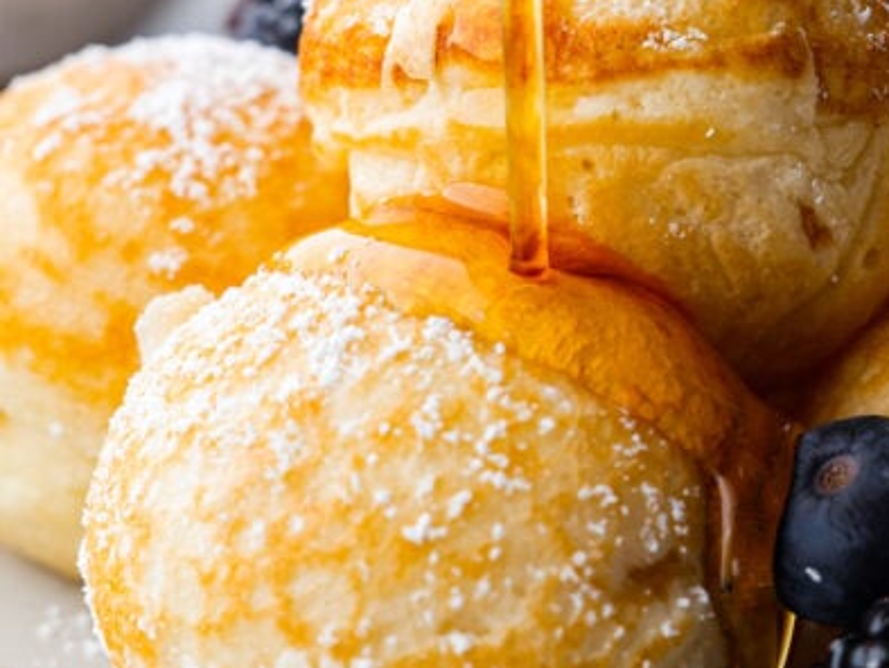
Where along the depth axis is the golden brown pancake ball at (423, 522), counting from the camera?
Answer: The depth is 30.8 centimetres.
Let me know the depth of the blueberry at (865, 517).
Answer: Roughly 31.5 centimetres from the viewpoint.
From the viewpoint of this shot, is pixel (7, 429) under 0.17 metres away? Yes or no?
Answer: no
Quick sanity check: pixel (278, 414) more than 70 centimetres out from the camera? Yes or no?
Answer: no
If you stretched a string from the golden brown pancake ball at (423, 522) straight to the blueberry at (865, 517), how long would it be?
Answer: Roughly 3.1 centimetres in a straight line.
